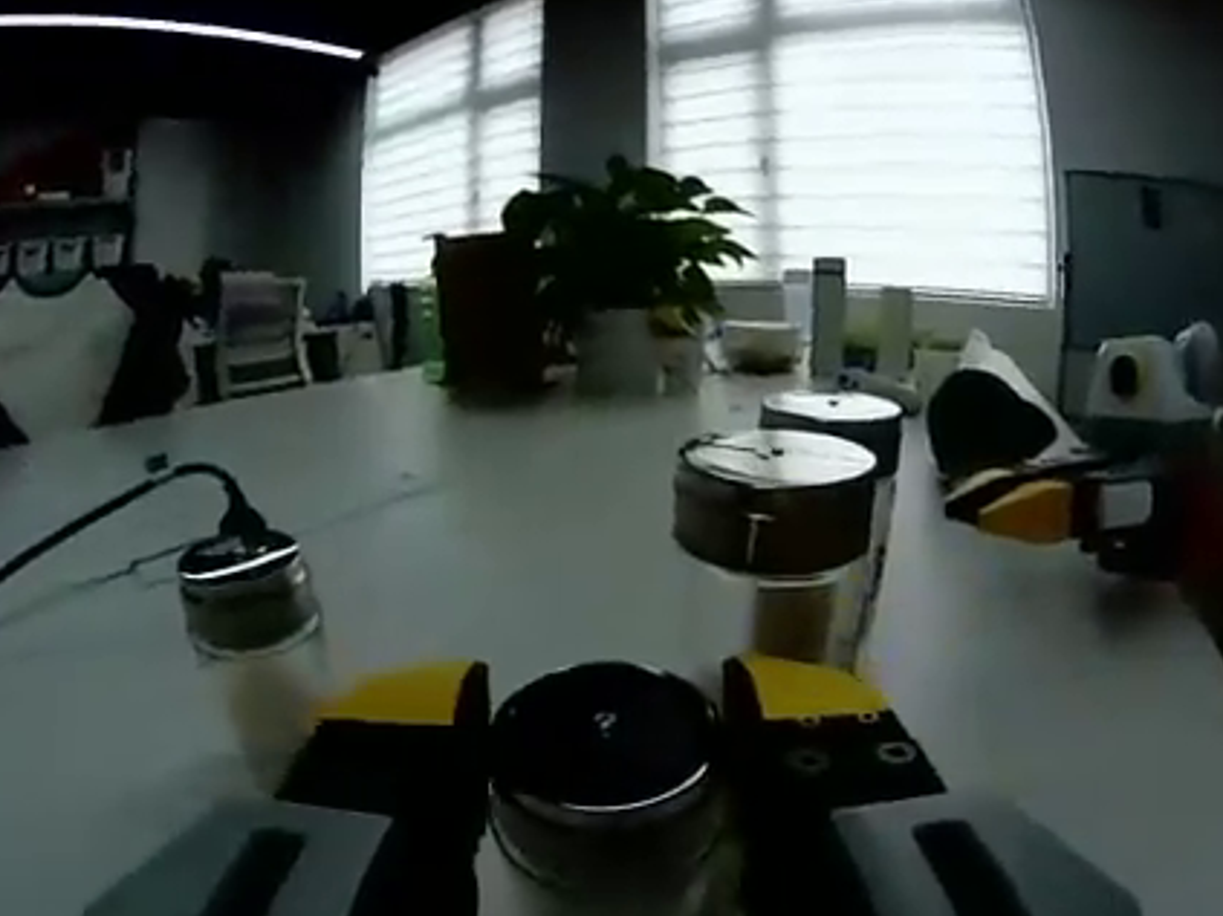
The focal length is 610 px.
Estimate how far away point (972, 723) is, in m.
0.190
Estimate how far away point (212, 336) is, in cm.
246.6
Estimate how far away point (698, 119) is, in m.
2.558
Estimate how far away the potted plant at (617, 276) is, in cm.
94.8
